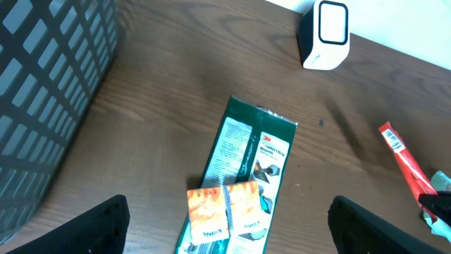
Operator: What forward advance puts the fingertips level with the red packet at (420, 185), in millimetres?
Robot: approx. 174 mm
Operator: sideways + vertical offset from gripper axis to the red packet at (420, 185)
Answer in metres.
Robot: right by 0.265 m and down by 0.136 m
